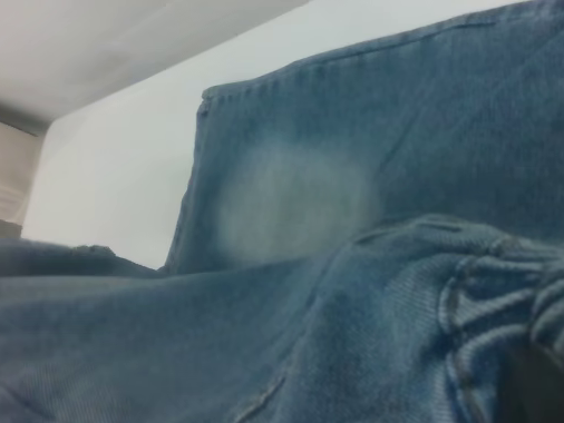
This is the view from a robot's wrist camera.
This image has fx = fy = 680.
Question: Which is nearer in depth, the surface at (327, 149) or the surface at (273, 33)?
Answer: Weighing the surface at (327, 149) against the surface at (273, 33) for camera distance, the nearer is the surface at (327, 149).

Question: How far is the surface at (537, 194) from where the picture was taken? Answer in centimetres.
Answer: The camera's distance to the surface at (537, 194) comes out to 31.6cm.

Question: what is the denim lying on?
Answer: the denim is lying on a white surface.

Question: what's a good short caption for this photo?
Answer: close-up of blue denim on a white surface

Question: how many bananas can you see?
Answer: none

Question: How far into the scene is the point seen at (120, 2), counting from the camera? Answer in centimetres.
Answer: The distance between the lens and the point seen at (120, 2) is 67.0cm.

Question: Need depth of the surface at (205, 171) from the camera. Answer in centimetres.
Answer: The camera sees the surface at (205, 171) at a depth of 54.6cm.

